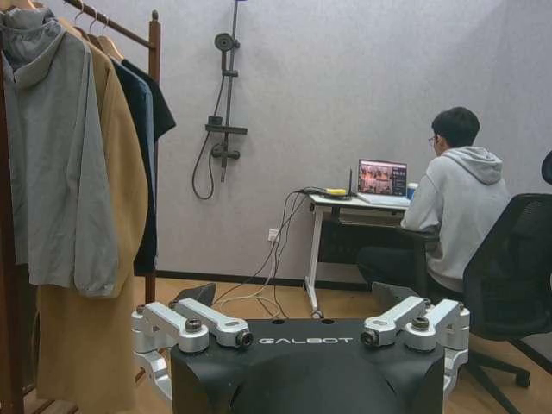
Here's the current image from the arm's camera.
I want the one farther from the camera, the surface at (22, 314) or the surface at (270, 257). Reply in plain English. It's the surface at (270, 257).
Compute the norm of the vector from the black garment at (161, 107) to the surface at (270, 257). A rough figure will do. Reply in plain English. Estimated: 1.5 meters.
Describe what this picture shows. A robot's view of a room where clothes hang on a wooden rack at the left, a shower set is mounted on the wall, and a person in a light grey hoodie sits at a desk with a laptop.
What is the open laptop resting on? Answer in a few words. On the desk
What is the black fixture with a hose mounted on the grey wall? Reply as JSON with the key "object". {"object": "shower set"}
